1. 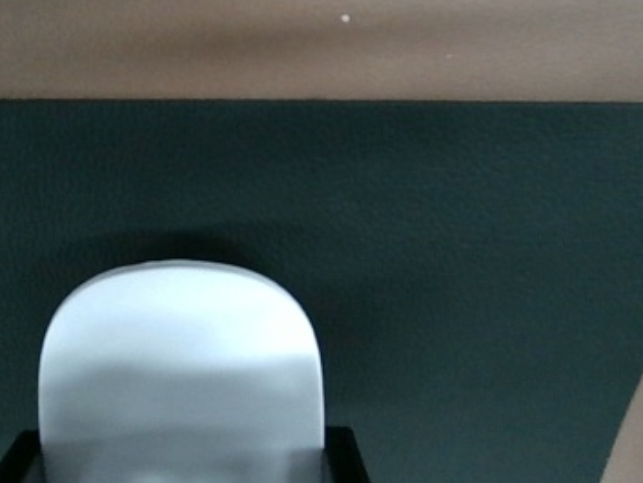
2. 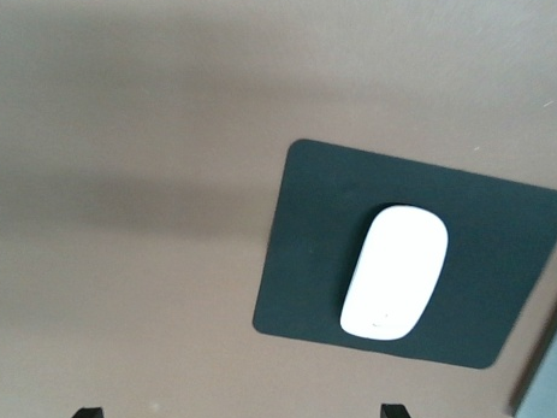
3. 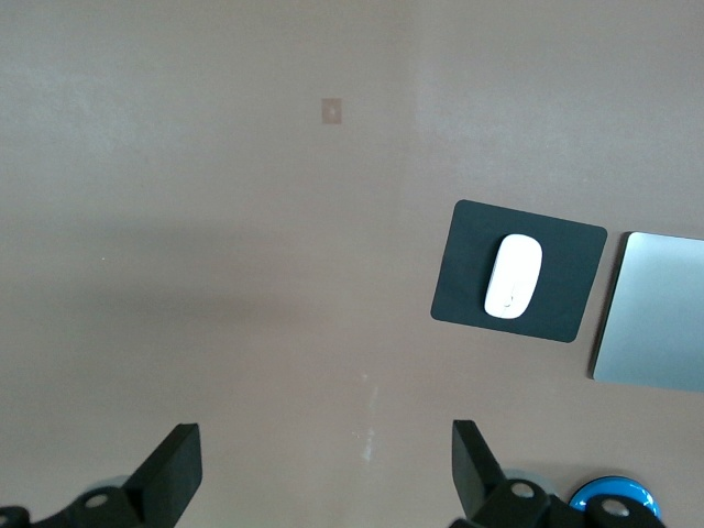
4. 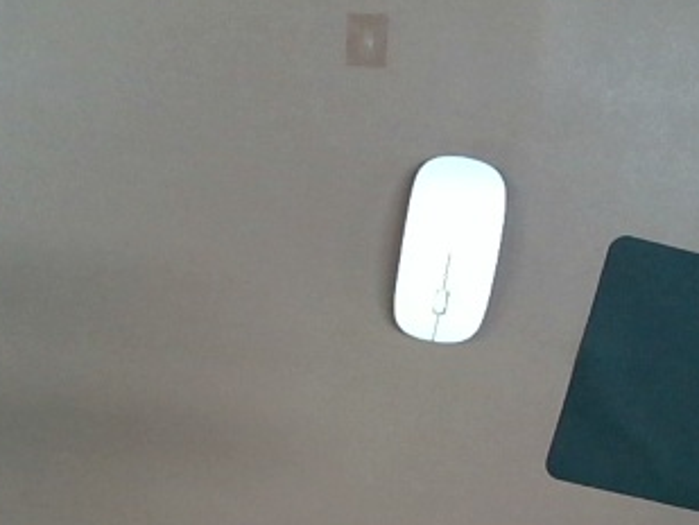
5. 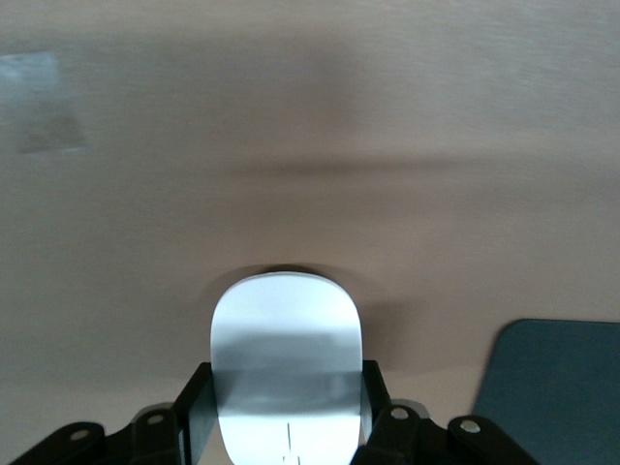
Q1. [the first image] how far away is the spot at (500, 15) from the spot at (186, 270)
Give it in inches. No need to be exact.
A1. 3in

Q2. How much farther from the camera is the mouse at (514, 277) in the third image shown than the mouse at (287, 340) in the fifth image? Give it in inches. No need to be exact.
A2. 16in

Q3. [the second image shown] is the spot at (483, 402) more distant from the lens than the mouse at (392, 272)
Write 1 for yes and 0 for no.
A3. 1

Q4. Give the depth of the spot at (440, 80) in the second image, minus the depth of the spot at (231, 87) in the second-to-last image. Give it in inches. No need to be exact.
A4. -10in

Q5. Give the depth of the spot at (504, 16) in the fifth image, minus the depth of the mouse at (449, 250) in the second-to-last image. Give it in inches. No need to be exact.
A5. -17in

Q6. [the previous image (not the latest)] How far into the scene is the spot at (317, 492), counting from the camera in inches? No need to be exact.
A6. 22in

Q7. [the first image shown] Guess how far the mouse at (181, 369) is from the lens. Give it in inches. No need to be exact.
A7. 6in

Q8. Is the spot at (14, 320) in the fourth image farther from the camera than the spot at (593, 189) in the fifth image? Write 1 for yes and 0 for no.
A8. 1

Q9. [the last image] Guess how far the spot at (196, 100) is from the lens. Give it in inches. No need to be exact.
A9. 5in

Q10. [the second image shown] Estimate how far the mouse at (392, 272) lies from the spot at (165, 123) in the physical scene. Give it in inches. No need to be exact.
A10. 7in

